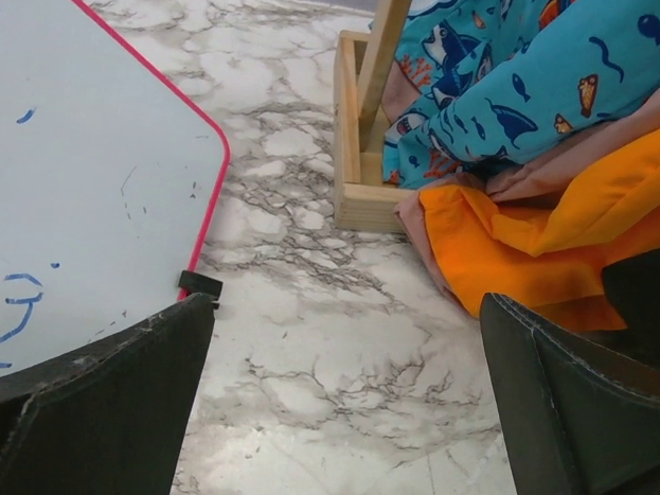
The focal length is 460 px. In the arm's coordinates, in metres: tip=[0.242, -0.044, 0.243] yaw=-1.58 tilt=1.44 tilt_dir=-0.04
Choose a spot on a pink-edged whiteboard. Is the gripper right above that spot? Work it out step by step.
Pink-edged whiteboard: pixel (74, 156)
Where the gripper would land: (294, 433)
Error right in the picture ≈ -0.158 m
Error up in the picture ≈ 0.139 m
Picture right, in the arm's axes = (cos(yaw), sin(yaw)) = (cos(-1.58), sin(-1.58)) = (-0.009, -1.000)
Picture up, in the arm's axes = (-sin(yaw), cos(yaw)) = (1.000, -0.009)
Move = error right * picture right + error up * picture up = -0.158 * (-0.009, -1.000) + 0.139 * (1.000, -0.009) = (0.140, 0.157) m
Target = tip + move = (0.242, -0.044) + (0.140, 0.157) = (0.382, 0.113) m
Length of the move = sqrt(0.140^2 + 0.157^2) = 0.210 m
Lined up (within 0.02 m)? 0.210 >= 0.02, so no
